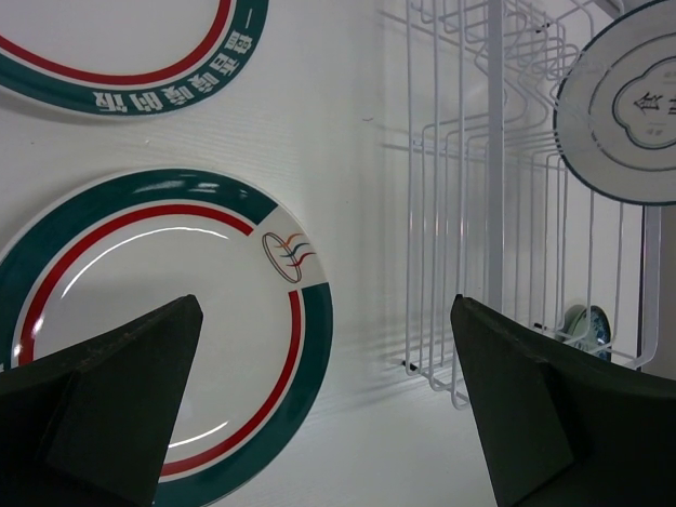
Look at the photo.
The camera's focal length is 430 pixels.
Where in the image can you see a grey-white plate?

(631, 112)

Please tell me the depth of point (349, 155) as seen from the camera. Tell me briefly.

Close to 33.2 centimetres.

Which has more distance from the camera: point (181, 229) or point (95, 199)? Answer in a sentence.

Point (181, 229) lies farther out.

